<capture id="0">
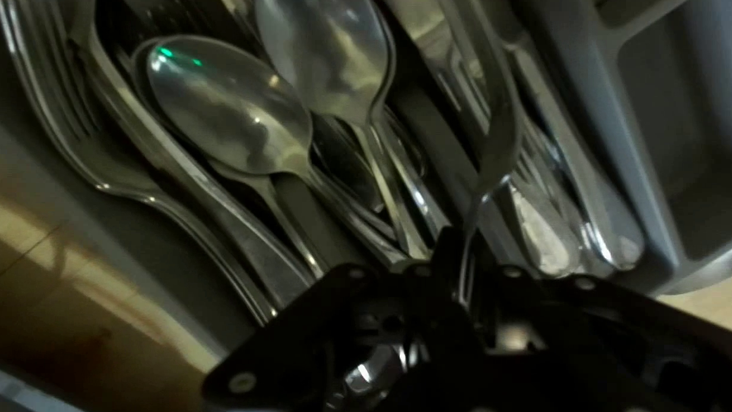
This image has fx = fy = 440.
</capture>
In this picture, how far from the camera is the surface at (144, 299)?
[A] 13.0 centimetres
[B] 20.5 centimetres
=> [B]
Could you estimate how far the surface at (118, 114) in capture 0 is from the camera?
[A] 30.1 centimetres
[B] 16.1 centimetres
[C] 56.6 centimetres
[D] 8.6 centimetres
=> [B]
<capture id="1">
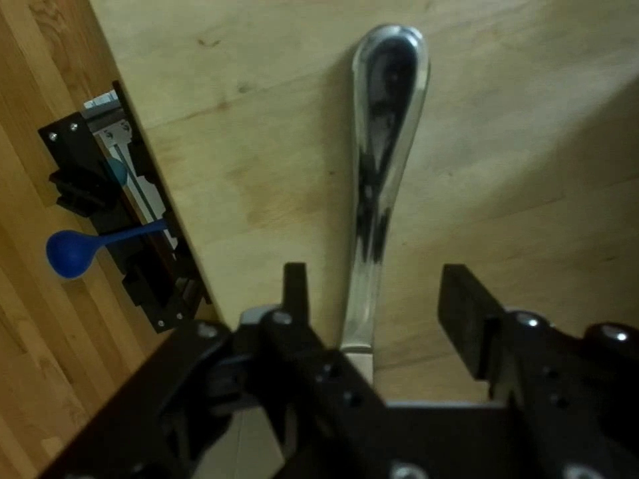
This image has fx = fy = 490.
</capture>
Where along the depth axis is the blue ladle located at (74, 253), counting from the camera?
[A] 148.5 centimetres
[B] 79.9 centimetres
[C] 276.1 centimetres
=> [B]
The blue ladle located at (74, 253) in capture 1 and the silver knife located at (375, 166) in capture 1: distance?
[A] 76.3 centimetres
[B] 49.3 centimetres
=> [A]
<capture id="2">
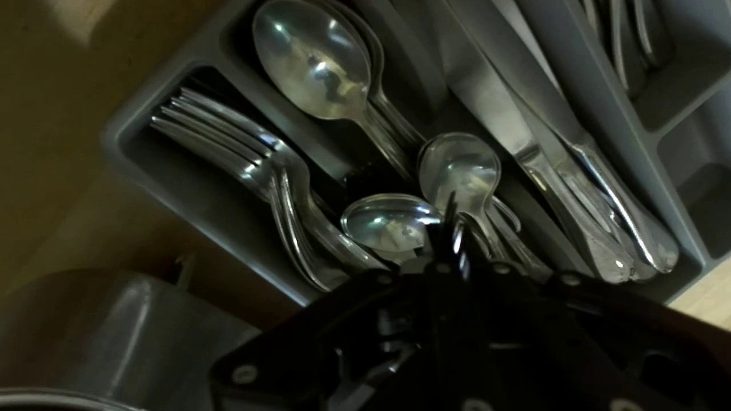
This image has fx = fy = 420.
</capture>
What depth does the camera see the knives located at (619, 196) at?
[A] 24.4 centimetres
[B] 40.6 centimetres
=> [A]
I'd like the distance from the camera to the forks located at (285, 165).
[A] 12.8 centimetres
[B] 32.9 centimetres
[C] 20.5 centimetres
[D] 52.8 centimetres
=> [C]
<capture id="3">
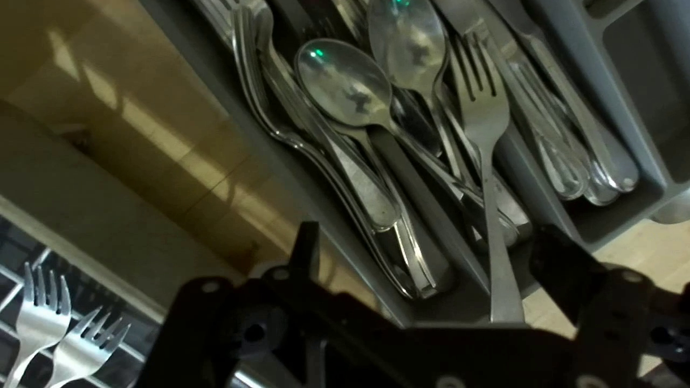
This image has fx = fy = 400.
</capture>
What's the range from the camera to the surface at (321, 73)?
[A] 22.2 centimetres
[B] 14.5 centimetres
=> [A]
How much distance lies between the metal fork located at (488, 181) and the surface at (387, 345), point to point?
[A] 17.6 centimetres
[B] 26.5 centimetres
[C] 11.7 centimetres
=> [A]
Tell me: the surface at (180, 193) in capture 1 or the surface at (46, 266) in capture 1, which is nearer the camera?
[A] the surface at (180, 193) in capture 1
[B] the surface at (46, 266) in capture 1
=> [A]
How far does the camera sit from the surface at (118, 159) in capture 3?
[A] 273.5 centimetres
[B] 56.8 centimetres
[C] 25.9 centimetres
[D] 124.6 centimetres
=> [C]
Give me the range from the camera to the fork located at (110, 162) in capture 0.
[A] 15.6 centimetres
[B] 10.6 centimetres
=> [A]
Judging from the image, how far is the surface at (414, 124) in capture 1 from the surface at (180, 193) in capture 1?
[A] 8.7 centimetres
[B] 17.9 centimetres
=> [A]
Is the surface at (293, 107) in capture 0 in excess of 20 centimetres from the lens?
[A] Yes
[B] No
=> [B]
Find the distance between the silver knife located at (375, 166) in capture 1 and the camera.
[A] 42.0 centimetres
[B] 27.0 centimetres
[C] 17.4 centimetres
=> [C]
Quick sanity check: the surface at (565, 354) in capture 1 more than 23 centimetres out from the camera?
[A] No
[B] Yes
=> [A]
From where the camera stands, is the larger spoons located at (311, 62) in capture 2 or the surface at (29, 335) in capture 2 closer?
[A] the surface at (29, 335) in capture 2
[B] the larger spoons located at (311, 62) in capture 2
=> [A]
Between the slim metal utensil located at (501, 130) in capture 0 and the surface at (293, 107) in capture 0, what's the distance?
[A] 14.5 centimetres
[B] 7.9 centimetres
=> [B]
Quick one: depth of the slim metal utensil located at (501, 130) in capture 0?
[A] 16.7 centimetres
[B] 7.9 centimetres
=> [A]
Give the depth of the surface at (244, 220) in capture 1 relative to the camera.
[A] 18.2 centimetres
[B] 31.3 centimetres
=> [A]
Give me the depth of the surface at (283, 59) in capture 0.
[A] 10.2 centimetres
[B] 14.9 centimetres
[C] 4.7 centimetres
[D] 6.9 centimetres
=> [B]
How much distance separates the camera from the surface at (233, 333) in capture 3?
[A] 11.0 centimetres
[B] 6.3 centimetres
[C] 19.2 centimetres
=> [A]
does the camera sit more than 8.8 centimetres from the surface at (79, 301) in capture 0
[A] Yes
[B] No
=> [A]
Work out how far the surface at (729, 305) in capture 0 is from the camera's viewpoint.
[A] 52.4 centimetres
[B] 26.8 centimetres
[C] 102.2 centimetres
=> [B]
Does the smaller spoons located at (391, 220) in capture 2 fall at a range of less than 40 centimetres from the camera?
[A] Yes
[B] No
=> [A]
